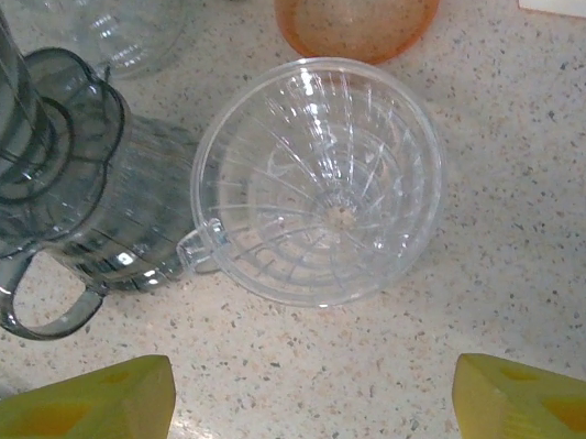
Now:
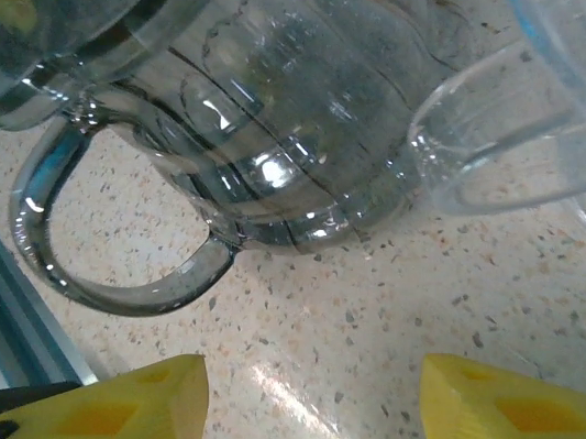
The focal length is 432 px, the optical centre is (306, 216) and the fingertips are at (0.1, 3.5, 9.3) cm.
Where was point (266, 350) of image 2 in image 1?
[126, 350]
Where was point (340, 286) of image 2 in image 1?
[166, 307]
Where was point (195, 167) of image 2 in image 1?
[82, 261]
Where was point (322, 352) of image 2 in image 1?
[159, 344]
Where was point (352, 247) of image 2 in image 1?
[171, 285]
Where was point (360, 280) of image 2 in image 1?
[176, 302]
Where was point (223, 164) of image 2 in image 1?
[98, 258]
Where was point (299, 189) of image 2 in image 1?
[137, 264]
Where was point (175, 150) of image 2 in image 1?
[74, 256]
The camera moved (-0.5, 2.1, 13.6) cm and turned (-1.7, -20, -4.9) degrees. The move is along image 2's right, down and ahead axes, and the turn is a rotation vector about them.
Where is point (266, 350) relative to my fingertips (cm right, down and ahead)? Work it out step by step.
Same point in image 1: (126, 350)
Lens distortion: small
With the camera's turn undone = (126, 350) rotated by (1.7, 20, 4.9) degrees = (278, 318)
Parallax in y = 318 - 350 = -32 px
Pixels from centre = 318 - 216 = 102 px
Depth = (focal length · move down - pixels from centre · move ahead) / parallax = (432 · 2.1 - 102 · 13.6) / (-32) = (907.2 - 1387.2) / (-32) = -480 / (-32) = 15.0 cm
Right of the camera = (x - centre x) · depth / focal length = (266 - 306) · 15.0 / 432 = -1.4 cm
Down from the camera = (y - centre y) · depth / focal length = (350 - 216) · 15.0 / 432 = 4.7 cm
From the fingertips = (right, down, depth) - fingertips = (-1.4, 4.7, 15.0) - (0.1, 3.5, 9.3) = (-1.5, 1.2, 5.7) cm
Between the fingers? no
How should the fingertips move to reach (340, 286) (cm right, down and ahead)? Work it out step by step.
Same point in image 1: (166, 307)
Lens distortion: small
With the camera's turn undone = (166, 307) rotated by (1.7, 20, 4.9) degrees = (315, 284)
Parallax in x = 315 - 340 = -25 px
Pixels from centre = 315 - 306 = 9 px
Depth = (focal length · move right - pixels from centre · move ahead) / parallax = (432 · (-0.5) - 9 · 13.6) / (-25) = (-216 - 122.4) / (-25) = -338.4 / (-25) = 13.5 cm
Right of the camera = (x - centre x) · depth / focal length = (340 - 306) · 13.5 / 432 = 1.1 cm
Down from the camera = (y - centre y) · depth / focal length = (286 - 216) · 13.5 / 432 = 2.2 cm
From the fingertips = (right, down, depth) - fingertips = (1.1, 2.2, 13.5) - (0.1, 3.5, 9.3) = (1.0, -1.3, 4.2) cm
Between the fingers? no
